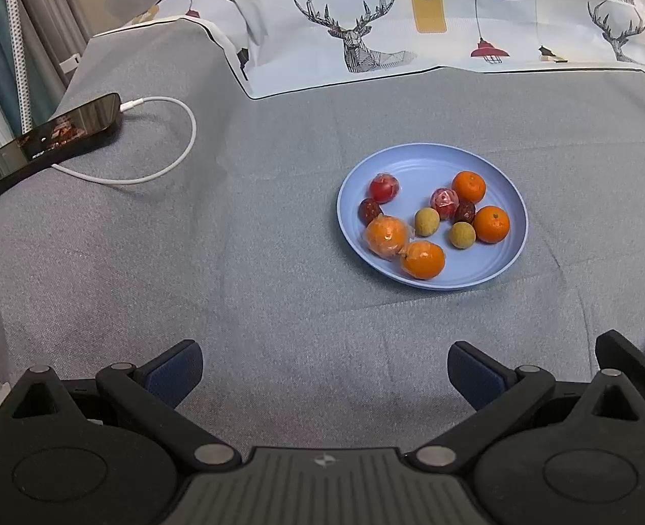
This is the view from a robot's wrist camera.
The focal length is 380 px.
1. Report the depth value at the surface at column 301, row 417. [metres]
0.291 metres
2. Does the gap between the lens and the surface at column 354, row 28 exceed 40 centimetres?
Yes
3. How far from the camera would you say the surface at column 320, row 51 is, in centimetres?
60.0 centimetres
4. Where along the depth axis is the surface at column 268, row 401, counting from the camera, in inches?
11.8 inches
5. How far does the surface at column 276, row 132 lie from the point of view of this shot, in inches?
19.8 inches
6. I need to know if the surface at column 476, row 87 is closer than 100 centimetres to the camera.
Yes
